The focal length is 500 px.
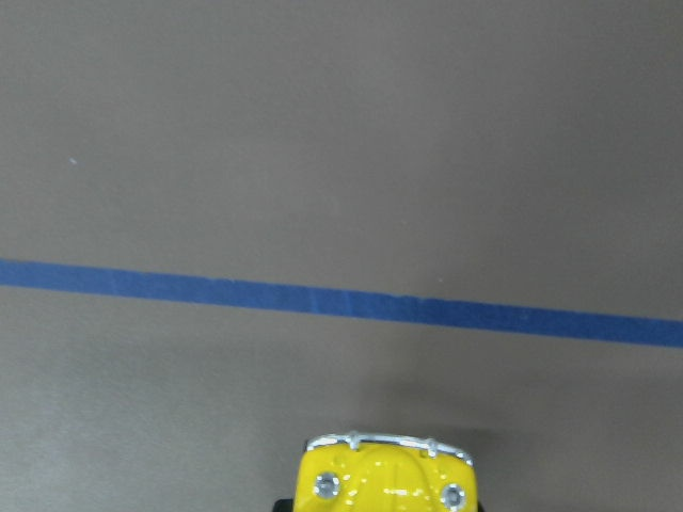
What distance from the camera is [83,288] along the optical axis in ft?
0.572

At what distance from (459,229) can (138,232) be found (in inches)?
4.24

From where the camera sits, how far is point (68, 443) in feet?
0.635

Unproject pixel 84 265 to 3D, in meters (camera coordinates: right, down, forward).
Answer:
(-0.089, 0.002, 0.172)

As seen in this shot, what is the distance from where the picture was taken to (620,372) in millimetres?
175

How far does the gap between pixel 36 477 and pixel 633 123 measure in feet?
0.831

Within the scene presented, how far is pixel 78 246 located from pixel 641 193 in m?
0.187

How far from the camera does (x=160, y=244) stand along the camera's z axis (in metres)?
0.169

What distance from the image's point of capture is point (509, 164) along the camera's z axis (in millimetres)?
156

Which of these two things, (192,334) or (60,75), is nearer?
(60,75)

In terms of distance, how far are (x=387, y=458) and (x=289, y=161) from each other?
93 mm

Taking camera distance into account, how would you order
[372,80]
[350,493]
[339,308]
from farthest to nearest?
[339,308], [372,80], [350,493]

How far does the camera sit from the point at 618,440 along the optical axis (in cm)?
18.3

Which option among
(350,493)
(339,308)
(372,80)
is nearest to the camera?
(350,493)

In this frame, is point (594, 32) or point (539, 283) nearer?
point (594, 32)

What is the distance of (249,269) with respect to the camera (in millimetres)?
170

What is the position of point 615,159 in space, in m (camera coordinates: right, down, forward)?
(0.085, -0.031, 0.154)

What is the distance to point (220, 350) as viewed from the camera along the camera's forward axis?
179 mm

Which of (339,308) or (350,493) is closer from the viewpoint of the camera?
(350,493)

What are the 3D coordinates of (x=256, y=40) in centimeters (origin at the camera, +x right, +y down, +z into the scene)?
(-2.5, -6.5, 14.8)

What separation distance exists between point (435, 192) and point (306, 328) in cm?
6.4

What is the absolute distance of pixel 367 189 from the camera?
0.526 ft

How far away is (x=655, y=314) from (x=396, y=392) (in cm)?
9.3
